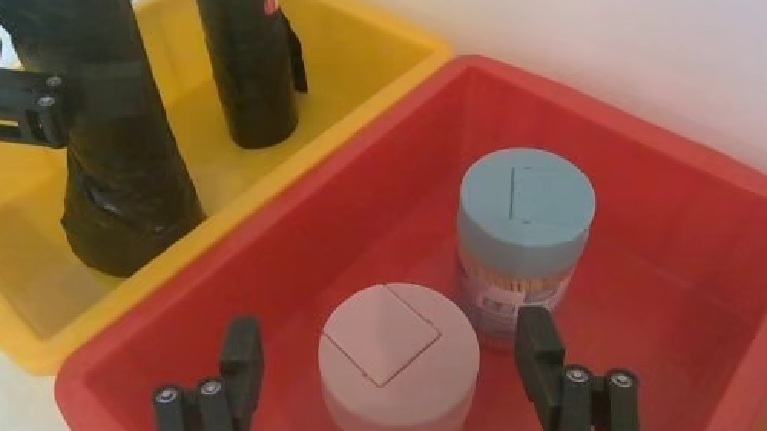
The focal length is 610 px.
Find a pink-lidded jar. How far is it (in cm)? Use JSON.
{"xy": [396, 362], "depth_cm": 17.9}
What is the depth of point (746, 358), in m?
0.189
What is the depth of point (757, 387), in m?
0.182
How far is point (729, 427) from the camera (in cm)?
17.5
